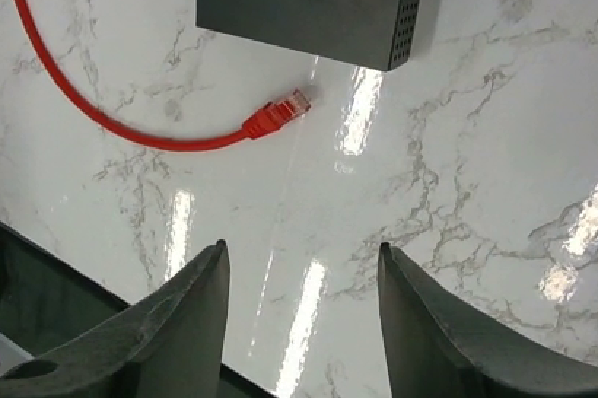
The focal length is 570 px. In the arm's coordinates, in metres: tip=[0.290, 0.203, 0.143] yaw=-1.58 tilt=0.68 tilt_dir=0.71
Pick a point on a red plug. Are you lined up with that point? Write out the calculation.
Red plug: pixel (279, 112)
Where the gripper would land if lowered vertically: (441, 130)
Offset right in the picture ≈ -0.077 m
Offset up in the picture ≈ 0.002 m
Picture right, in the arm's axes = (cos(yaw), sin(yaw)) = (cos(-1.58), sin(-1.58)) = (-0.009, -1.000)
Picture up, in the arm's axes = (-sin(yaw), cos(yaw)) = (1.000, -0.009)
Move = offset right × picture right + offset up × picture up = -0.077 × (-0.009, -1.000) + 0.002 × (1.000, -0.009) = (0.003, 0.077) m
Goal = tip + move = (0.290, 0.203) + (0.003, 0.077) = (0.293, 0.280) m
Length of the move = √(0.003² + 0.077²) = 0.077 m
Lined up (within 0.02 m)? 0.077 ≥ 0.02, so no
